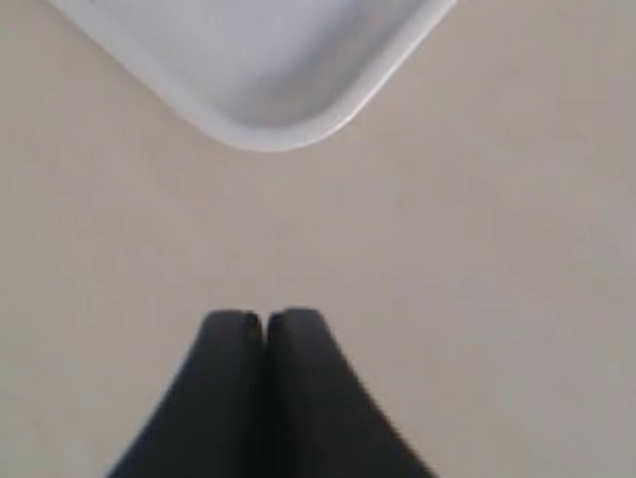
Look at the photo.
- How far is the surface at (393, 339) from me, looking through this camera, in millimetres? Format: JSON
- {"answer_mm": 278}
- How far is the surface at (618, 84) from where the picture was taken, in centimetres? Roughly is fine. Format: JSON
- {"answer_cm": 27}
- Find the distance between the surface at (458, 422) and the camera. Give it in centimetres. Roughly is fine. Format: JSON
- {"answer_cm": 28}
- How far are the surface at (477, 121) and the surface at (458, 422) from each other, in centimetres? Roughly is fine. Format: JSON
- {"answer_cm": 8}
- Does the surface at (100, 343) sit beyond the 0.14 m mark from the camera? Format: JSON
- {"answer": true}
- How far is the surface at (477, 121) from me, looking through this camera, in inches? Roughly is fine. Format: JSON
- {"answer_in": 11}
